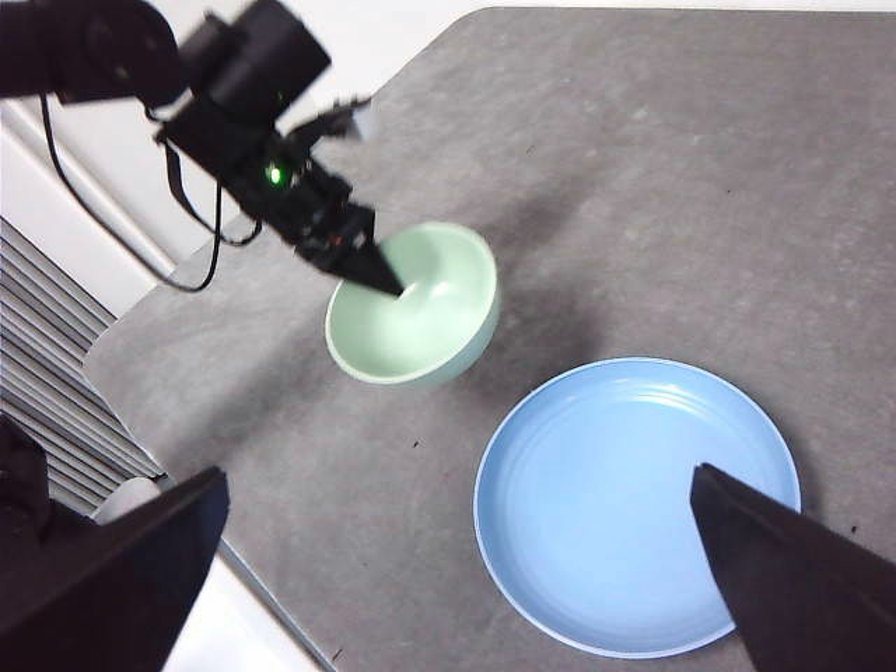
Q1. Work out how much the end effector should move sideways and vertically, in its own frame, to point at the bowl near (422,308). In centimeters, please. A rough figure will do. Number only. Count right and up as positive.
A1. [-3, -9]

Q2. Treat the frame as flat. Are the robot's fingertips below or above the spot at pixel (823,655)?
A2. above

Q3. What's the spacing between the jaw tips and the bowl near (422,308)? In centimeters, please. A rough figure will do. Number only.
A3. 38

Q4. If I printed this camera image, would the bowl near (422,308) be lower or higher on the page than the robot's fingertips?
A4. higher

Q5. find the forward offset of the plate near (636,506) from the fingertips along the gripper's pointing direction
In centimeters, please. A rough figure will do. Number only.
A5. 24

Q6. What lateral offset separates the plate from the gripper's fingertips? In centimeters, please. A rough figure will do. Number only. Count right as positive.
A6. 11

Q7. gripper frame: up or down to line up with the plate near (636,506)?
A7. down

